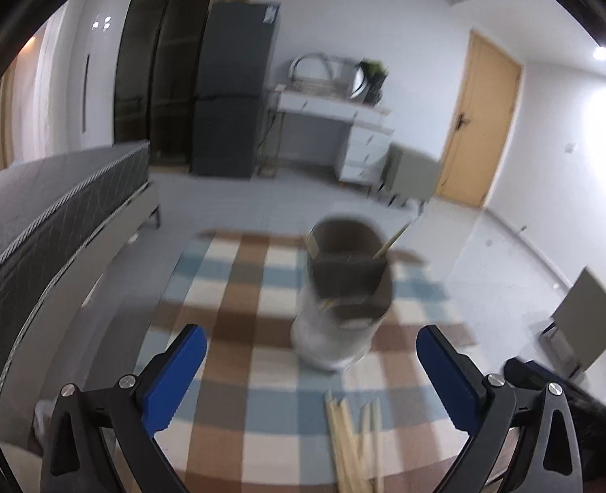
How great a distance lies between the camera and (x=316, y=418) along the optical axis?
9.95 inches

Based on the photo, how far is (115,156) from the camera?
28.84 inches

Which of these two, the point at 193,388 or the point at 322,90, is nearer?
the point at 193,388

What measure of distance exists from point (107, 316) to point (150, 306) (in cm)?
17.9

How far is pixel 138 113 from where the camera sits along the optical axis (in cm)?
148.0

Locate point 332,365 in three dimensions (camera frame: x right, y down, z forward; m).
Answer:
(0.039, 0.155, 0.299)

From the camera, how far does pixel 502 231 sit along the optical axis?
88.05 inches

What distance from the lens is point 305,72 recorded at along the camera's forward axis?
1.791 metres

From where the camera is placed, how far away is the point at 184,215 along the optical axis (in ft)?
4.232

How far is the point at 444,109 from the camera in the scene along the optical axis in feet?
6.565

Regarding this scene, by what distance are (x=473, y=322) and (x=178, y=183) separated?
2033mm

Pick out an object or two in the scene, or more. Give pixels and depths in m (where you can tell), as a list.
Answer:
- wooden door (485, 124): 2.054 m
- fridge (230, 95): 1.458 m
- white dresser (352, 132): 1.746 m
- grey bed (48, 209)
- checked tablecloth (238, 347): 0.324 m
- white cylindrical utensil holder (343, 302): 0.275 m

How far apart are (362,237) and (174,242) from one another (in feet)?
3.370

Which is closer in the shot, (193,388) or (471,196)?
(193,388)

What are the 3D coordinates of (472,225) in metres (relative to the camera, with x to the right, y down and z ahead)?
(1.651, -0.223, 2.046)

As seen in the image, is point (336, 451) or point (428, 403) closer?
point (336, 451)

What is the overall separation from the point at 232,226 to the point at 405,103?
78.15 inches

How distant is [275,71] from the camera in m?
1.792
